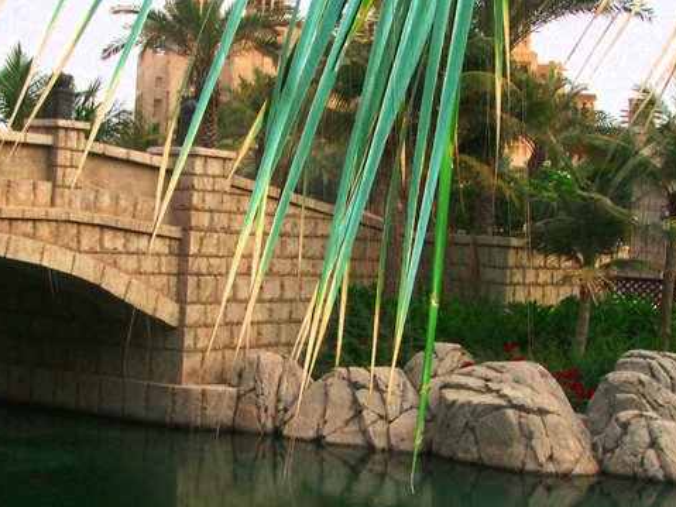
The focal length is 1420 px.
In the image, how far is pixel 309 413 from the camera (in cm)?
1760

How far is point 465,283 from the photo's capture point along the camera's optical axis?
22072 mm

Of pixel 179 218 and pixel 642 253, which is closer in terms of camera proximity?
pixel 179 218

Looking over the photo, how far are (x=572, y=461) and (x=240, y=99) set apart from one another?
27.8 feet

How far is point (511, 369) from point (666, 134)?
4402 mm

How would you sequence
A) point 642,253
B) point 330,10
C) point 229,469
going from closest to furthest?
point 330,10
point 229,469
point 642,253

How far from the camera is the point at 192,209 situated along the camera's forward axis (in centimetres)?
1789

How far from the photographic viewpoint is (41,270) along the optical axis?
17.2 metres

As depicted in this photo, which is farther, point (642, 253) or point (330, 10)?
point (642, 253)

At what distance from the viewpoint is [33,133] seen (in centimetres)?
1641

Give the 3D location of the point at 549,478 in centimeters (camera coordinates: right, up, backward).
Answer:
(239, -254, -1604)

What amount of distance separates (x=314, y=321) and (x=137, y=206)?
1639 centimetres

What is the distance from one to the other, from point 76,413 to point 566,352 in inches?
273

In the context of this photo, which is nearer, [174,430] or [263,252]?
[263,252]

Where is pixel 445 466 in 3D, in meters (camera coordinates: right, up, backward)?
(1.26, -2.50, -16.58)

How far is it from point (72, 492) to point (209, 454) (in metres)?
2.38

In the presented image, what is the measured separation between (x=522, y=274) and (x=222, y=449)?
261 inches

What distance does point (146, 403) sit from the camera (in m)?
18.3

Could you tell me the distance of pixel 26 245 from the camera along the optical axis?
16.0 meters

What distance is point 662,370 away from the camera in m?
17.6

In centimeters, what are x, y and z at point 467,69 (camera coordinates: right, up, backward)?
(182, 257, -2018)

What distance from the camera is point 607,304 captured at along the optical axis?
22.5m

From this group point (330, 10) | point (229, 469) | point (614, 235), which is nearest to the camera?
point (330, 10)
